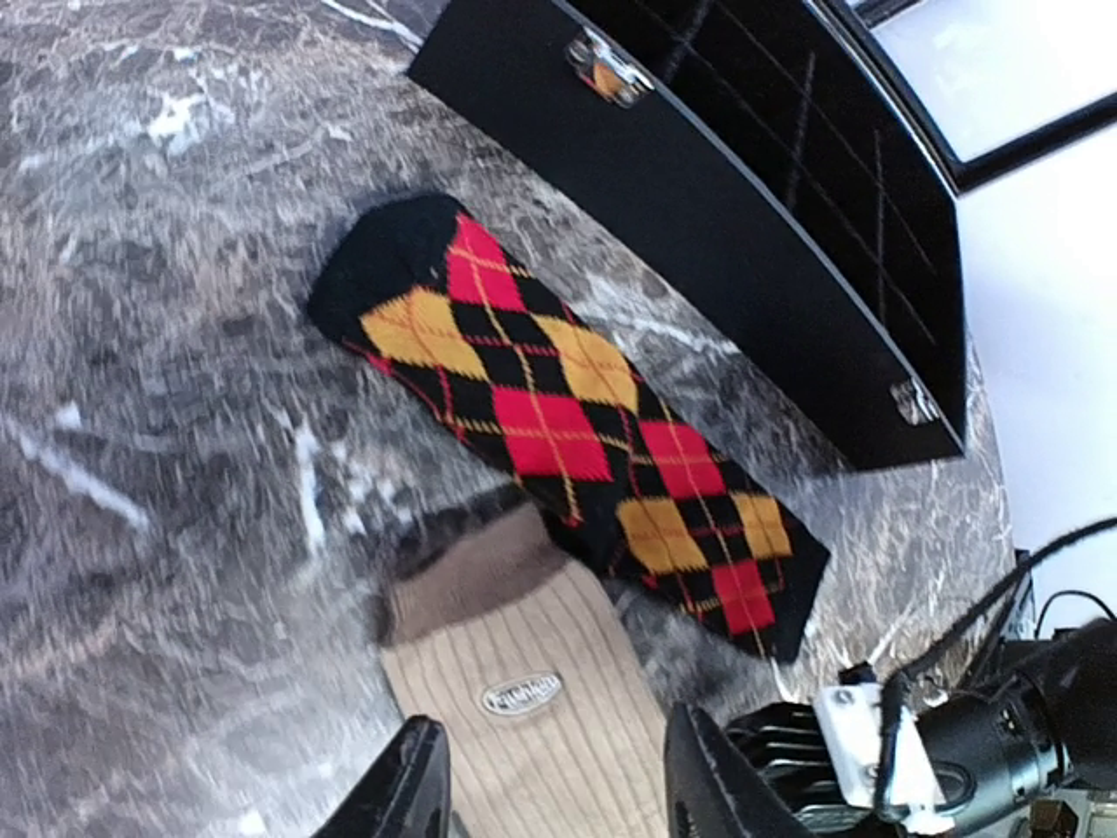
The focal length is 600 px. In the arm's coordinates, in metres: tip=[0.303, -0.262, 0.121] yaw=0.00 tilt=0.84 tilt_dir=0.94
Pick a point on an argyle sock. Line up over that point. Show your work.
Argyle sock: pixel (421, 292)
Going straight down, the gripper lands at: (374, 651)
Error right in the picture ≈ 0.010 m
Error up in the picture ≈ 0.123 m
Picture right, in the arm's axes = (cos(yaw), sin(yaw)) = (cos(0.00), sin(0.00)) = (1.000, 0.000)
Picture up, in the arm's axes = (-sin(yaw), cos(yaw)) = (0.000, 1.000)
Move = error right × picture right + error up × picture up = 0.010 × (1.000, 0.000) + 0.123 × (0.000, 1.000) = (0.010, 0.123) m
Target = tip + move = (0.303, -0.262) + (0.010, 0.123) = (0.313, -0.139) m
Distance to move = √(0.010² + 0.123²) = 0.123 m
Lined up before the move (within 0.02 m)? 0.123 ≥ 0.02, so no
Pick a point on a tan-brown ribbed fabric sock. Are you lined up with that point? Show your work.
Tan-brown ribbed fabric sock: pixel (510, 650)
Going straight down, the gripper lands at: (374, 651)
Error right in the picture ≈ 0.044 m
Error up in the picture ≈ -0.001 m
Picture right, in the arm's axes = (cos(yaw), sin(yaw)) = (cos(0.00), sin(0.00)) = (1.000, 0.000)
Picture up, in the arm's axes = (-sin(yaw), cos(yaw)) = (0.000, 1.000)
Move = error right × picture right + error up × picture up = 0.044 × (1.000, 0.000) + (-0.001) × (0.000, 1.000) = (0.044, -0.001) m
Target = tip + move = (0.303, -0.262) + (0.044, -0.001) = (0.347, -0.263) m
Distance to move = √(0.044² + (-0.001)²) = 0.044 m
Lined up (within 0.02 m)? 0.044 ≥ 0.02, so no
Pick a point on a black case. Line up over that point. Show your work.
Black case: pixel (815, 261)
Going straight down, the gripper lands at: (374, 651)
Error right in the picture ≈ 0.154 m
Error up in the picture ≈ 0.147 m
Picture right, in the arm's axes = (cos(yaw), sin(yaw)) = (cos(0.00), sin(0.00)) = (1.000, 0.000)
Picture up, in the arm's axes = (-sin(yaw), cos(yaw)) = (0.000, 1.000)
Move = error right × picture right + error up × picture up = 0.154 × (1.000, 0.000) + 0.147 × (0.000, 1.000) = (0.154, 0.147) m
Target = tip + move = (0.303, -0.262) + (0.154, 0.147) = (0.457, -0.115) m
Distance to move = √(0.154² + 0.147²) = 0.213 m
Lined up before the move (within 0.02 m)? 0.213 ≥ 0.02, so no
